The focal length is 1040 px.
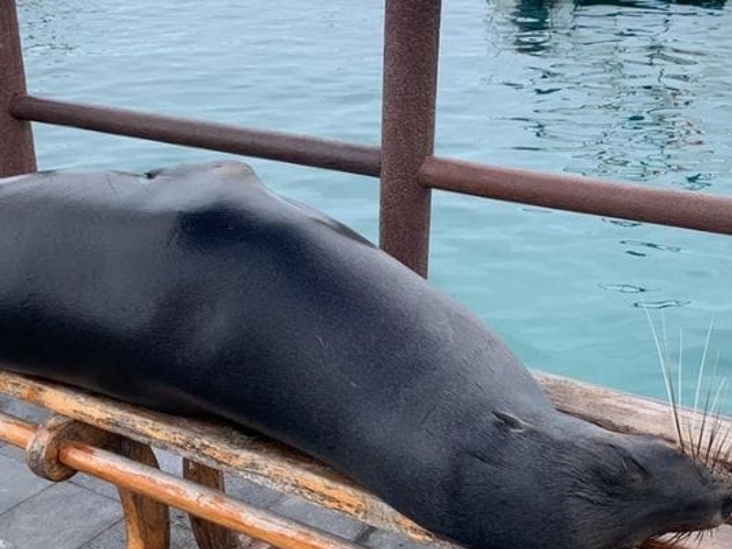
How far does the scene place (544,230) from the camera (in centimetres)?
1206

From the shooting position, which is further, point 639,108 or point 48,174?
point 639,108

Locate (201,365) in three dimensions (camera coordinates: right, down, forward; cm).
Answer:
(-30, 17, 190)

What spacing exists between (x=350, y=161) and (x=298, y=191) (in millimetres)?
10753

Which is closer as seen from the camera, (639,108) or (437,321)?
(437,321)

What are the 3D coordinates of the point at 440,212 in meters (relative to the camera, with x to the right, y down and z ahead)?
(0.89, -0.73, 12.56)

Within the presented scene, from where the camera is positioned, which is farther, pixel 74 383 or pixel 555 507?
pixel 74 383

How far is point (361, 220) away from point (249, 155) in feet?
31.9

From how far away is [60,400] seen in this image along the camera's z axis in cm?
214

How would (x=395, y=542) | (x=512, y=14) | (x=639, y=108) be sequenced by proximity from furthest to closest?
(x=512, y=14), (x=639, y=108), (x=395, y=542)

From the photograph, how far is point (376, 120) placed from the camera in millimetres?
16874

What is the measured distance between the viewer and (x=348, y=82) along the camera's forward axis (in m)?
19.6

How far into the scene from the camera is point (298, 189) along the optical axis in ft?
44.4

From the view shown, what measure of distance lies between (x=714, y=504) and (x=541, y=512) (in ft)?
0.87

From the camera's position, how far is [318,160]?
2.78m

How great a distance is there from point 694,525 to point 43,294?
1307 millimetres

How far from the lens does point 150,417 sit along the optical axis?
2.03 meters

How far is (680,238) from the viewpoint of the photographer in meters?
11.8

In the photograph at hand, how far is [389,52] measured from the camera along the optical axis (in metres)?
2.54

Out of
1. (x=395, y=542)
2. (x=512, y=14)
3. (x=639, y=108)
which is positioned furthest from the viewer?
(x=512, y=14)

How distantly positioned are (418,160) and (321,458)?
3.40 ft

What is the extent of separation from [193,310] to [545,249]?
9878mm

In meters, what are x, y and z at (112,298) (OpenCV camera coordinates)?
(-0.49, 0.05, 2.00)
